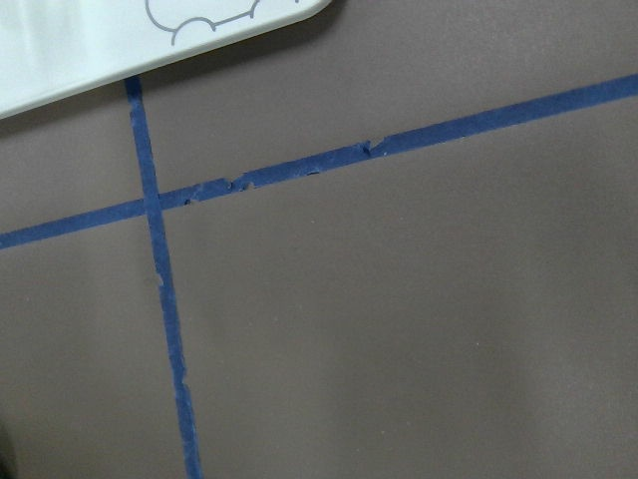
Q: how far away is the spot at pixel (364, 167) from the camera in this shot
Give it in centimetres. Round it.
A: roughly 24 centimetres
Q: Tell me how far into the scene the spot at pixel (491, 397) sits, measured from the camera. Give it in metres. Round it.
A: roughly 0.23 metres
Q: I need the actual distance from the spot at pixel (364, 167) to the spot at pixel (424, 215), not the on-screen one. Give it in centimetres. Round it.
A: roughly 4 centimetres
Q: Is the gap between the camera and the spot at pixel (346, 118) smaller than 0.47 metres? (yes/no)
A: yes
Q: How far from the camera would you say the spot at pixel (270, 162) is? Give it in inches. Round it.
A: roughly 10 inches
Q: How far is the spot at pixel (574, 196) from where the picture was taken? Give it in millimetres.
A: roughly 220 millimetres
